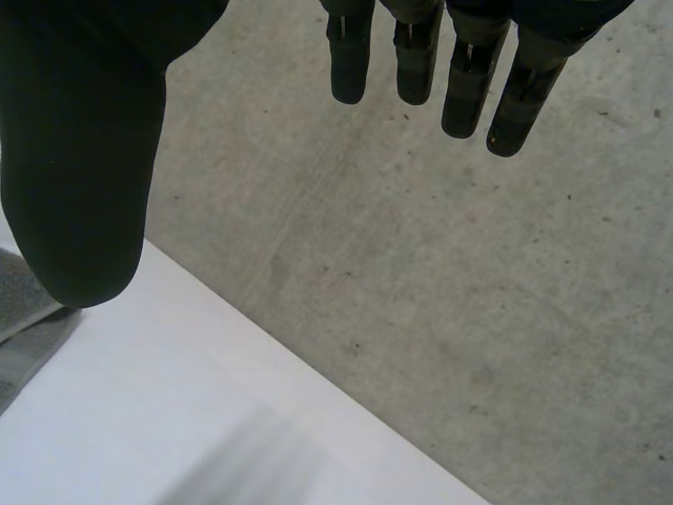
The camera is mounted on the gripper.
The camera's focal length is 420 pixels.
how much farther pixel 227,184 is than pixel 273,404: 19 centimeters.
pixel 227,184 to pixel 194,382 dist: 36 centimeters.
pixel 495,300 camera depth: 62 centimeters.
